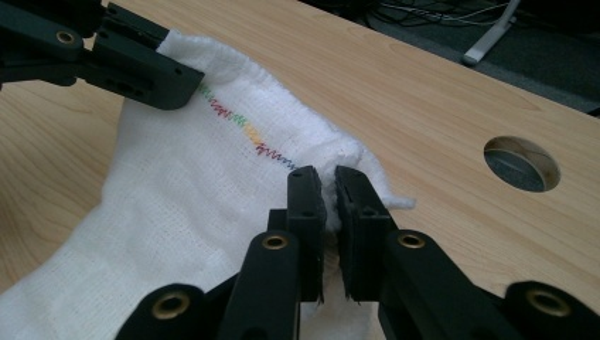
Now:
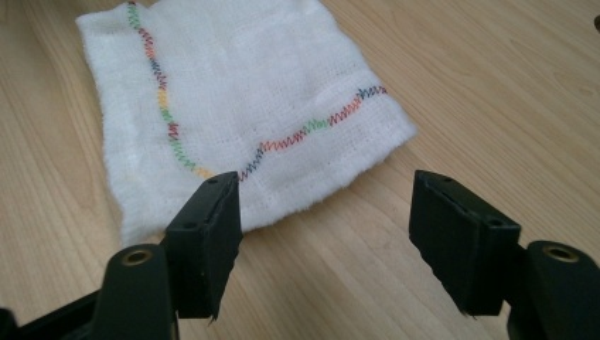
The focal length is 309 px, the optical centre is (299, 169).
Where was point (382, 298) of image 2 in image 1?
out of view
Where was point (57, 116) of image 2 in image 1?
out of view
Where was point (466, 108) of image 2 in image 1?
out of view
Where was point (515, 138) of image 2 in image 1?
out of view
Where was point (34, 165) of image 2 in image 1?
out of view
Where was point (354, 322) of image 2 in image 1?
out of view
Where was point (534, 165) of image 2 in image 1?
out of view
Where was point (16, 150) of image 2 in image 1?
out of view
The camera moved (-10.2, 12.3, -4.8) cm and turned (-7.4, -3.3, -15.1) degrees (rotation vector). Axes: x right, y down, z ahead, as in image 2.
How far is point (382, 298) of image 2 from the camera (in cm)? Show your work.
Match in image 1: out of view, so can't triangulate
Depth by eye ≈ 13.4 cm
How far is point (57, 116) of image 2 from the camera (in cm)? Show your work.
Match in image 1: out of view, so can't triangulate
Depth by eye ≈ 15.9 cm
